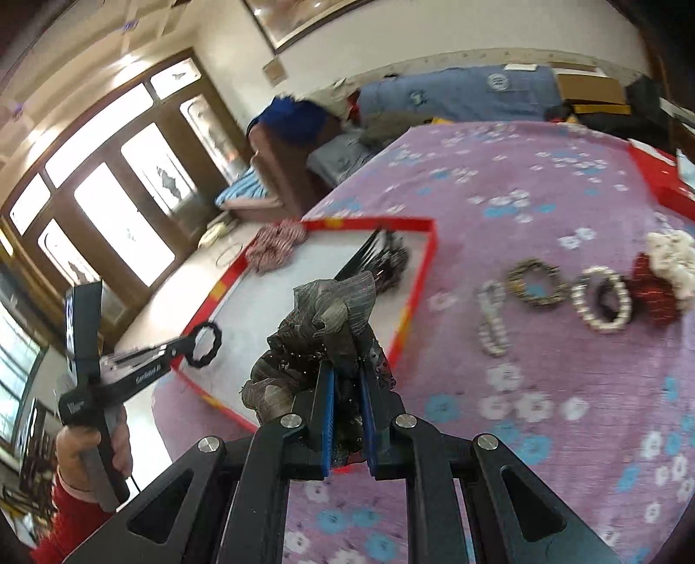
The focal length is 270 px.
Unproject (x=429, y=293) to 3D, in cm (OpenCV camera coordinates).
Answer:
(8.2, -0.6, 24.6)

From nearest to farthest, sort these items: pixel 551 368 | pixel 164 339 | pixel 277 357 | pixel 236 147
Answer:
pixel 277 357
pixel 551 368
pixel 164 339
pixel 236 147

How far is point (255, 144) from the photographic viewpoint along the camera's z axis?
1571mm

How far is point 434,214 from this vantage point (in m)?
0.32

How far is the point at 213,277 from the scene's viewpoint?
7.717ft

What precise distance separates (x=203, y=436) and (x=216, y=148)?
12.444 ft

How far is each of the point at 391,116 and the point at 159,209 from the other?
2.85 meters

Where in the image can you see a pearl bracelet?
(602,300)

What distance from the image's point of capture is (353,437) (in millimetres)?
106

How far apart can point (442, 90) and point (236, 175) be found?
298.1 centimetres

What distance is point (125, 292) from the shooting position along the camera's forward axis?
98.28 inches

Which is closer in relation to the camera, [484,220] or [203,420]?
[203,420]

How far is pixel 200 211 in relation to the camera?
9.953 ft

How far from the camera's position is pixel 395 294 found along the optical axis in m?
0.26

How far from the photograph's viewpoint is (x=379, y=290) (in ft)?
0.85

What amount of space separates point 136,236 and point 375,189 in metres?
3.35

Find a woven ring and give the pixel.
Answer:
(537,282)

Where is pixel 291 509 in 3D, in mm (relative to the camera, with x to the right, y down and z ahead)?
(-40, 161, 154)

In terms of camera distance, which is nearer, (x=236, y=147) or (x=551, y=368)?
(x=551, y=368)
